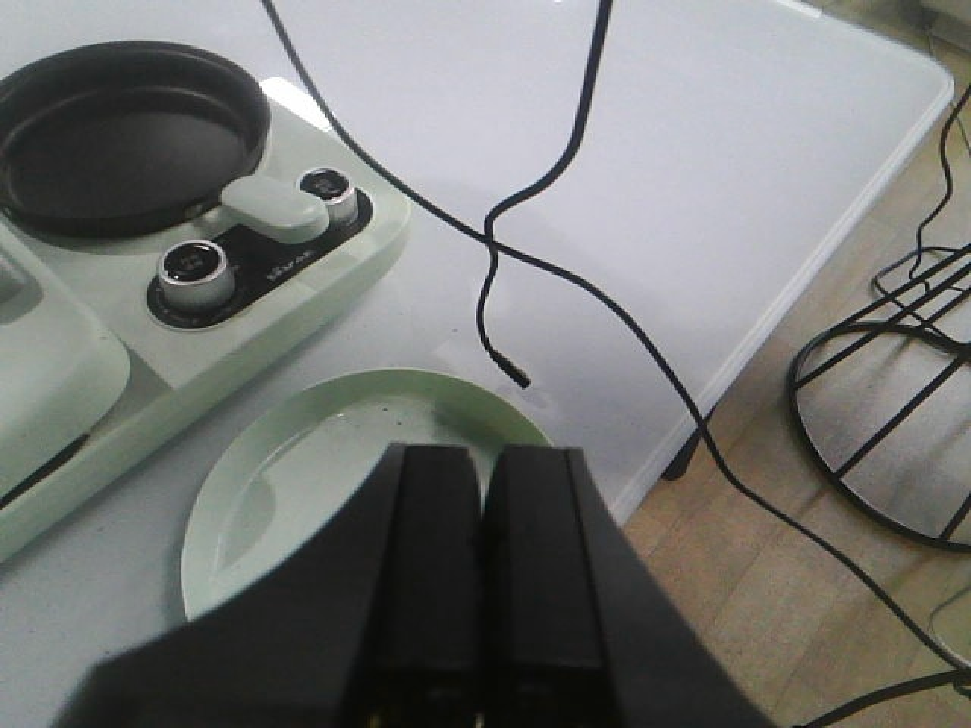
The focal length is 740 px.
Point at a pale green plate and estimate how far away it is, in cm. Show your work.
Position in the image: (284, 476)
Endpoints: (186, 532), (492, 394)
Size in the image = sqrt((492 - 186)**2 + (532 - 394)**2) = 336 px
Real size ~ 16.3 cm
Depth = focal length * real size / size in the image = 740 * 16.3 / 336 = 35.9 cm
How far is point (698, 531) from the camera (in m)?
1.253
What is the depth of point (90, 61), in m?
0.475
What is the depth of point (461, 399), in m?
0.408
